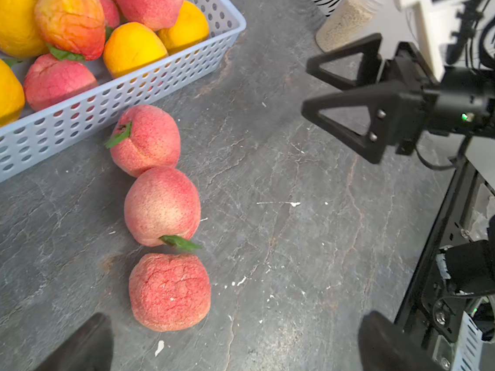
What distance is the pink peach at pixel 163,209 from the camera at in cm?
about 24.1 cm
Would a 10 cm slot accommodate the pink peach at pixel 163,209 widthwise?
yes
